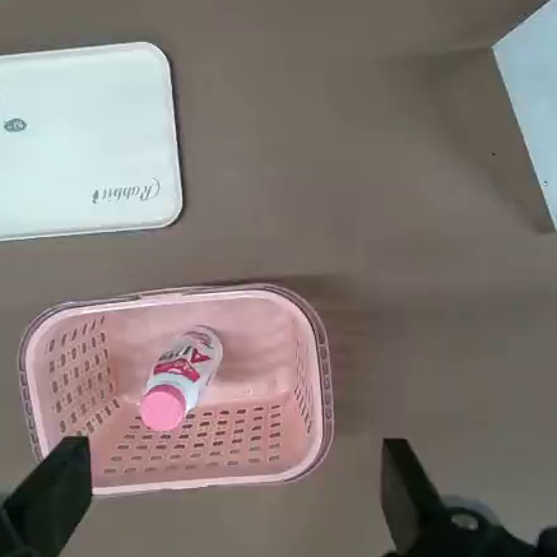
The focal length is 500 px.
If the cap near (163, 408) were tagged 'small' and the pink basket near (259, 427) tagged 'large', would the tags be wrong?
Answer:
No.
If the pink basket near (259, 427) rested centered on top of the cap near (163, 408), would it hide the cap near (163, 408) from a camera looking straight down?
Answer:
Yes.
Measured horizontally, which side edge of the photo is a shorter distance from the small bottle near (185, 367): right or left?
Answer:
Left.
